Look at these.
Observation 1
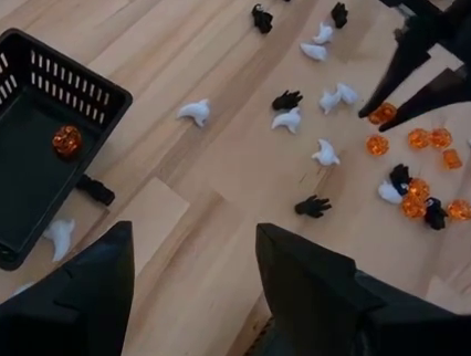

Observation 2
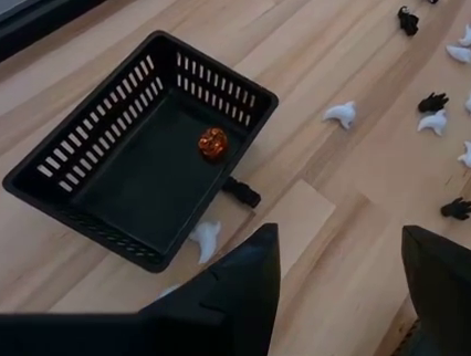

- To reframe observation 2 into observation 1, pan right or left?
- Right
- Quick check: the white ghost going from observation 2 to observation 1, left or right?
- Left
